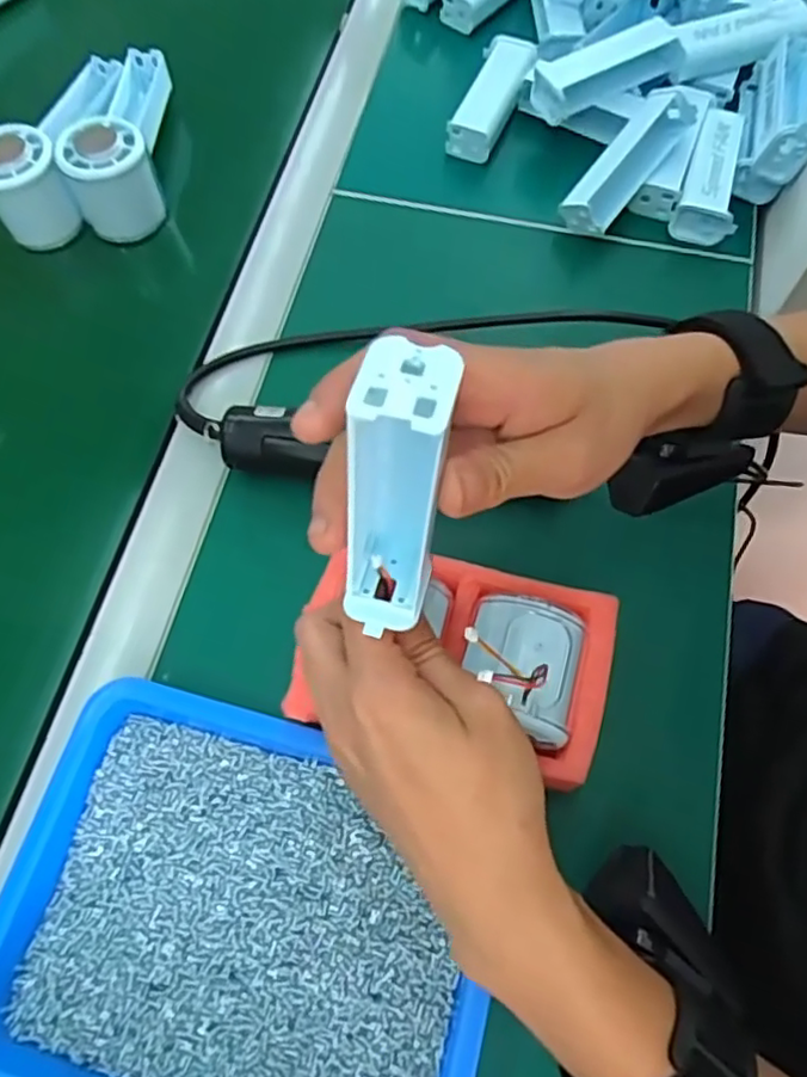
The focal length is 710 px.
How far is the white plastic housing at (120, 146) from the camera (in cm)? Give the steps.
Edge pixels: (130, 48), (120, 244)
Physical size ≈ 14.1 cm
Apparent size = √((130 − 120)² + (244 − 48)²) = 196 px
Distance from the camera = focal length × physical size / apparent size = 710 × 14.1 / 196 = 51.1 cm
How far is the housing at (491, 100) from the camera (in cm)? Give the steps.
Edge pixels: (521, 39), (457, 159)
Physical size ≈ 9.9 cm
Apparent size = √((521 − 457)² + (159 − 39)²) = 136 px
Distance from the camera = focal length × physical size / apparent size = 710 × 9.9 / 136 = 51.7 cm
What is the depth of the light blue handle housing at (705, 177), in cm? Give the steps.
Edge pixels: (730, 111), (697, 245)
Physical size ≈ 9.5 cm
Apparent size = √((730 − 697)² + (245 − 111)²) = 138 px
Distance from the camera = focal length × physical size / apparent size = 710 × 9.5 / 138 = 48.9 cm
